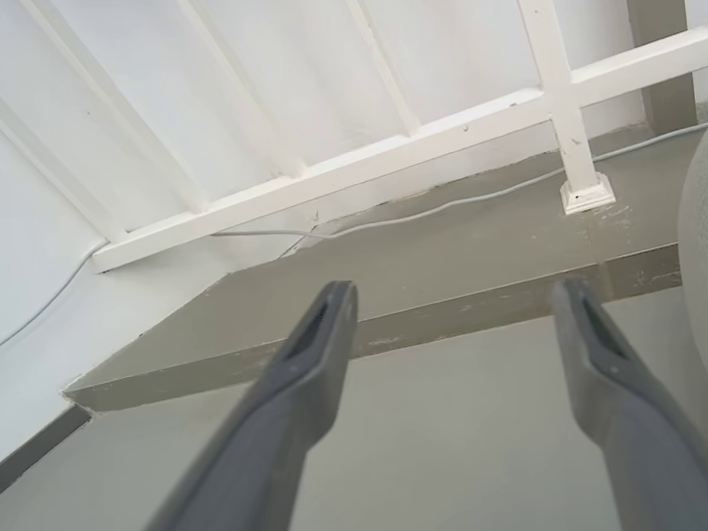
- point (188, 428) distance from lens: 863 millimeters
- closer: point (389, 63) or point (345, 215): Point (389, 63)
- range to point (686, 357): 495 millimeters
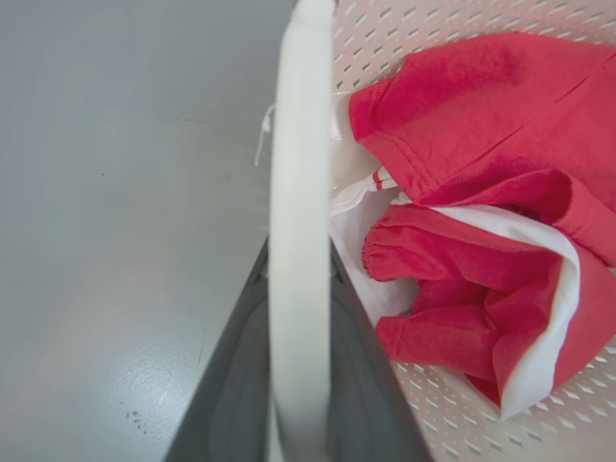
- point (130, 226) distance from lens: 184 millimeters
- range to point (45, 343): 177 millimeters
